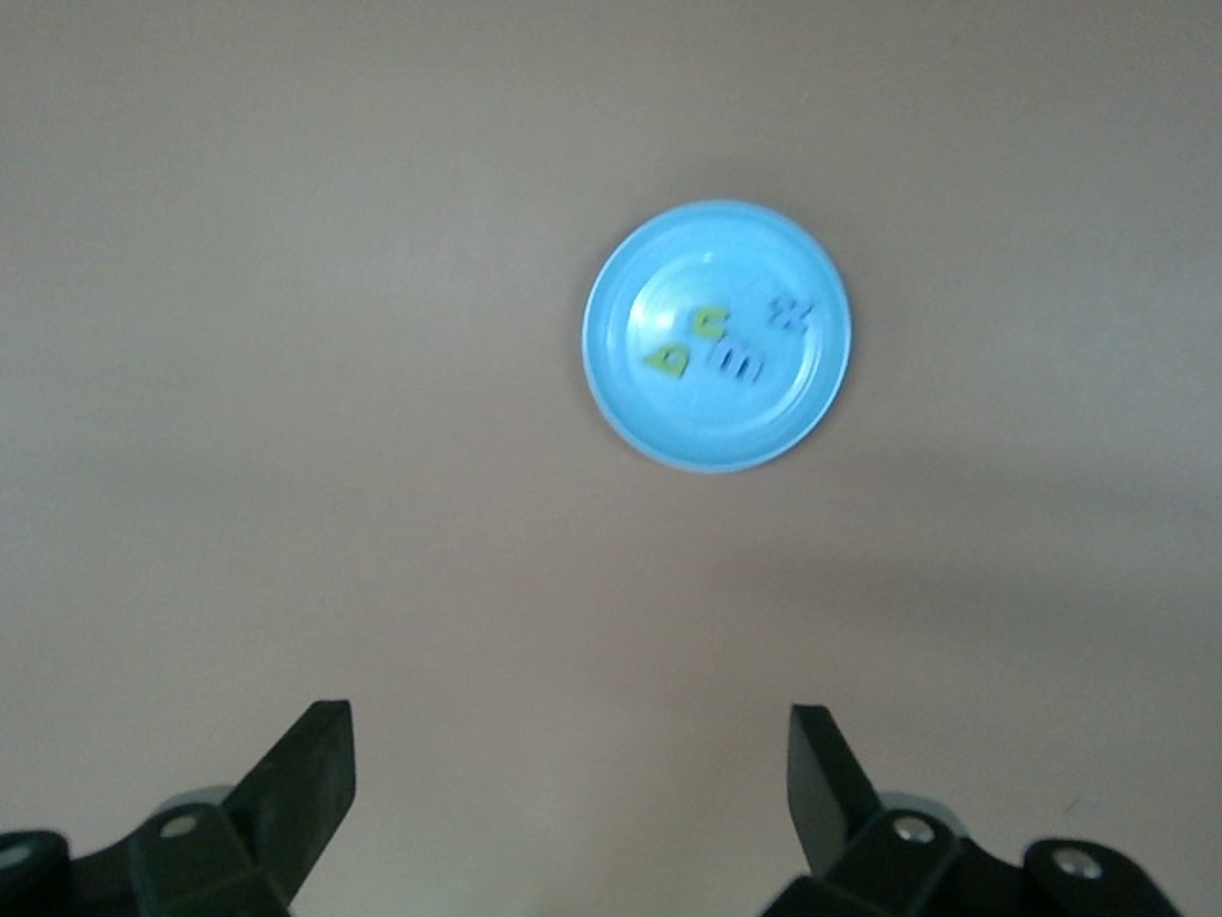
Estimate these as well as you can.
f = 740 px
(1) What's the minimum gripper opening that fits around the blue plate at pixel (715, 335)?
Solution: approximately 20.0 centimeters
